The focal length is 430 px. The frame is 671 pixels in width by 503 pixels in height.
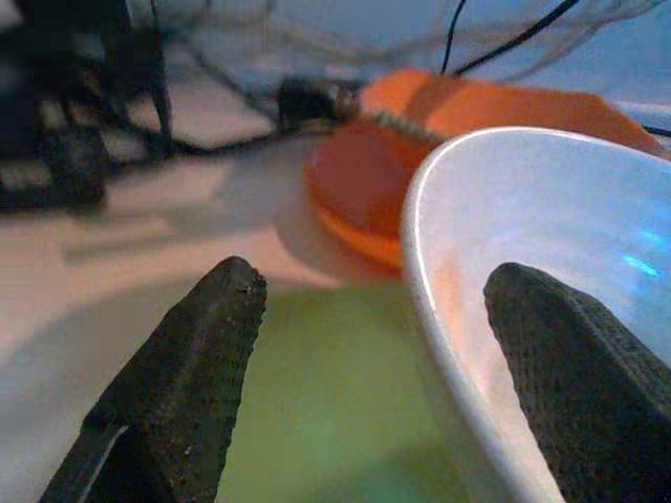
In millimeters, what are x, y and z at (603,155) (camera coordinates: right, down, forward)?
(92, -34, 147)

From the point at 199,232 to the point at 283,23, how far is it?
276 mm

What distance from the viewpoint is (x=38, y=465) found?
0.143 metres

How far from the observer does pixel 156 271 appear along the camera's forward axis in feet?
0.746

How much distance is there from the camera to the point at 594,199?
0.506 ft

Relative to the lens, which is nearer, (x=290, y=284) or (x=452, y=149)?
(x=452, y=149)

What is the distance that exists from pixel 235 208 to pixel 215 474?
0.228m

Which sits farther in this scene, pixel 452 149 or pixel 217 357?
pixel 452 149

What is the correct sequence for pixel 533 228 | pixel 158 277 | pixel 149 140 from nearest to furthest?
1. pixel 533 228
2. pixel 158 277
3. pixel 149 140

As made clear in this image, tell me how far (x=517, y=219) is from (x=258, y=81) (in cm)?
37.7

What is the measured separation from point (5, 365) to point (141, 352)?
152mm

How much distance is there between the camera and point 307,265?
24.1 cm

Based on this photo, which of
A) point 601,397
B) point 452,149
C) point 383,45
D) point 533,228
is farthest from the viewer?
point 383,45

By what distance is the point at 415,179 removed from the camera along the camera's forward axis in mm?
111

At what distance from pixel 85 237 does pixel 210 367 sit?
8.57 inches

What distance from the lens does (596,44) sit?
1.271 ft

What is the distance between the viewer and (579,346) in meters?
0.069

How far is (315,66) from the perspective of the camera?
1.431 feet

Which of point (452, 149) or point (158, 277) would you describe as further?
point (158, 277)

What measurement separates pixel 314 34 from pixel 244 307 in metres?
0.407

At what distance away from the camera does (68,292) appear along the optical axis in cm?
20.9

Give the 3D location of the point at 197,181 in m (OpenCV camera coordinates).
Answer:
(-0.103, -0.051, 0.306)

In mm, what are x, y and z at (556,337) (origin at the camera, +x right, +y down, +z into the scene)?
(38, 15, 76)
